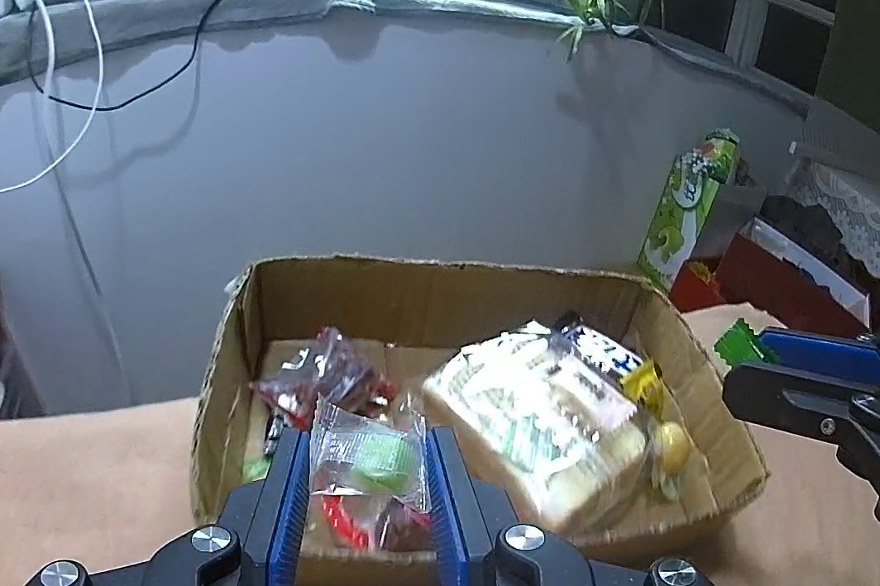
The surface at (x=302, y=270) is 6.0 cm above the table.
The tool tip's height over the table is 11.3 cm.
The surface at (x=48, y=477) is 0.0 cm above the table.
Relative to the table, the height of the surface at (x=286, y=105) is 5.6 cm.
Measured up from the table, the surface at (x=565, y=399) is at 4.9 cm.
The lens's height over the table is 22.0 cm.
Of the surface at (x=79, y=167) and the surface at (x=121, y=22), the surface at (x=121, y=22) is higher.
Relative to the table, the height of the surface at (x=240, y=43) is 13.5 cm.
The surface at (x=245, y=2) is 18.5 cm above the table.
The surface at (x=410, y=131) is 2.2 cm above the table.
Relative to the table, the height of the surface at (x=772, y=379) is 14.6 cm.
